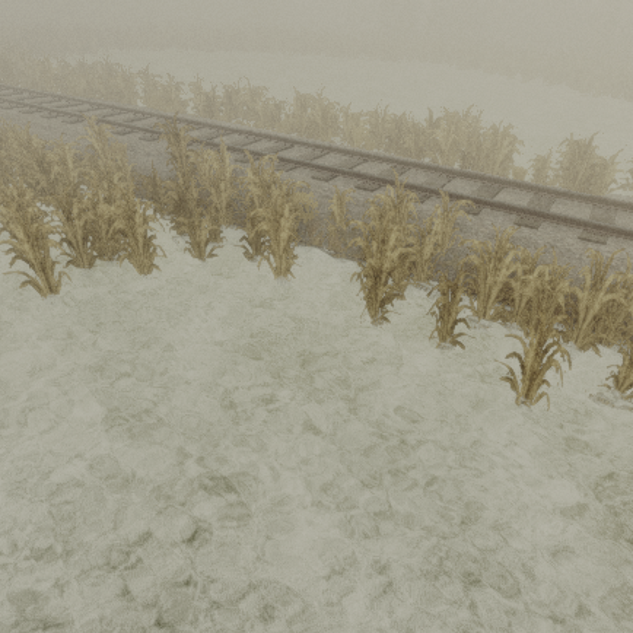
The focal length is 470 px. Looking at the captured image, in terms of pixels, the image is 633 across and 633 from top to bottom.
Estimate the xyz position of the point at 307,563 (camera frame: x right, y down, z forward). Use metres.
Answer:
(-0.08, 2.48, 4.80)

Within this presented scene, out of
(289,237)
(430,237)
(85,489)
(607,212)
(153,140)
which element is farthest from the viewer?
(153,140)

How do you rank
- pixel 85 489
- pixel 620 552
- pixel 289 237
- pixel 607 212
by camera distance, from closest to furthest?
pixel 620 552, pixel 85 489, pixel 289 237, pixel 607 212

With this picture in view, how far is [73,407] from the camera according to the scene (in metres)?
6.66

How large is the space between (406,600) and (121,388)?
4683 mm

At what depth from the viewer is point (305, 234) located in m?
9.93

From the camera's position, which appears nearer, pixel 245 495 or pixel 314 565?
pixel 314 565

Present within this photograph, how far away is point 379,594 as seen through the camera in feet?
14.8

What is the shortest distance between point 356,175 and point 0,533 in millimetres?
9111

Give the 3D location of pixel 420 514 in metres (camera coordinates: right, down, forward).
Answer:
(1.18, 2.19, 5.19)

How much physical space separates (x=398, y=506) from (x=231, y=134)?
12680 millimetres

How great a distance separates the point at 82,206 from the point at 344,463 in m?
6.40

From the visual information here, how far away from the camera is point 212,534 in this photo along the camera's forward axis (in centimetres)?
510

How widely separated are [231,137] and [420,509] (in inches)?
490

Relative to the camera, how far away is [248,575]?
4738 mm

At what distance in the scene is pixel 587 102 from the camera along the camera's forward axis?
82.4ft

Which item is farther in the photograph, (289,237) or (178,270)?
(178,270)

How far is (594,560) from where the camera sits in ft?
15.3

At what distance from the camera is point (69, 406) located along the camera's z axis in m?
6.68

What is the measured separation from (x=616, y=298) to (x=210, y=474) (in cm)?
573

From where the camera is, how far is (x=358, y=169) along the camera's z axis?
38.7ft

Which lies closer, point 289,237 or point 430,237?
point 430,237
